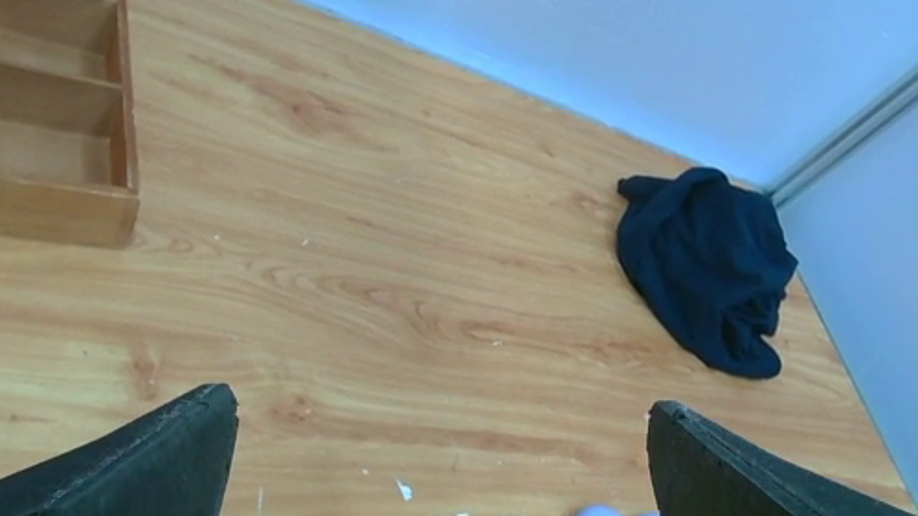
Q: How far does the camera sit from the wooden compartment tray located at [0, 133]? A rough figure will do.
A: Roughly 43cm from the viewpoint.
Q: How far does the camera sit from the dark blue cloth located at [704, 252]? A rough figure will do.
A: Roughly 68cm from the viewpoint.
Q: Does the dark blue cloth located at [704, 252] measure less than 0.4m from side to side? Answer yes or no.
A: yes
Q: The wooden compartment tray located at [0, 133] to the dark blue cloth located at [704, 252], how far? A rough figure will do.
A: It comes to 58cm.
